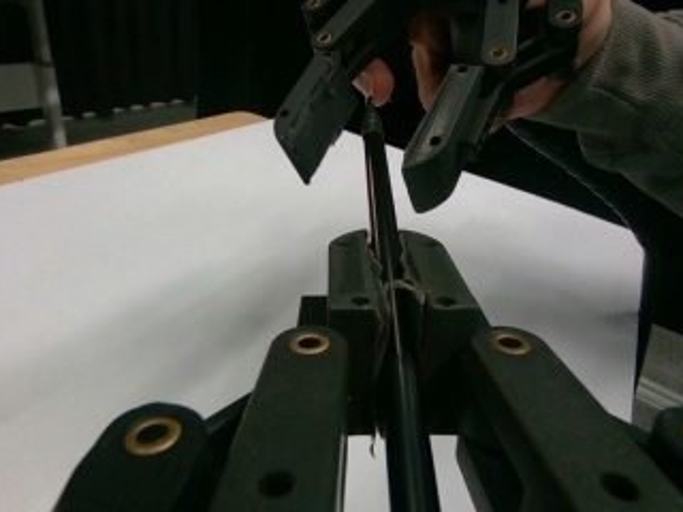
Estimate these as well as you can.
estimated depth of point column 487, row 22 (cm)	15
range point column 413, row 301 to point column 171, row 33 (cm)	271
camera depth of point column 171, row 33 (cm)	237
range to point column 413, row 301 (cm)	9
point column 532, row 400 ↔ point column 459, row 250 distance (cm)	38
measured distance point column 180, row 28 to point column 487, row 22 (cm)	266
